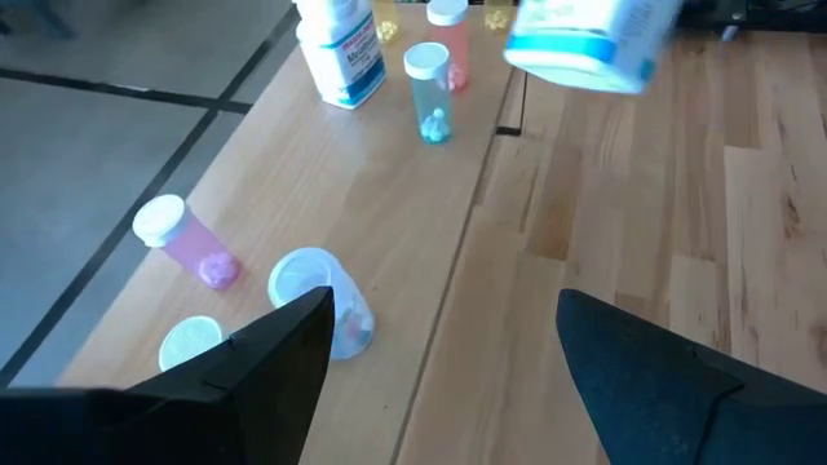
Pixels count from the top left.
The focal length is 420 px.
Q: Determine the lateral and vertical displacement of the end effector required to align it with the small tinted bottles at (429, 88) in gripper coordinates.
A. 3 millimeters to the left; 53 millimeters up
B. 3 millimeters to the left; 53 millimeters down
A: A
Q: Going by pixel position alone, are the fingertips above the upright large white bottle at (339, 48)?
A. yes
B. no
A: B
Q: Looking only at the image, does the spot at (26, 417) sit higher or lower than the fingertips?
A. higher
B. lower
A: B
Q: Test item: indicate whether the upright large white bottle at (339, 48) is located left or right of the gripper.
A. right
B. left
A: B
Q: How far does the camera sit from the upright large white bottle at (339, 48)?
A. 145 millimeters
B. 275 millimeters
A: B
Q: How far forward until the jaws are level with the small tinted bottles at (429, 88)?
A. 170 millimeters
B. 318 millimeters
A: A
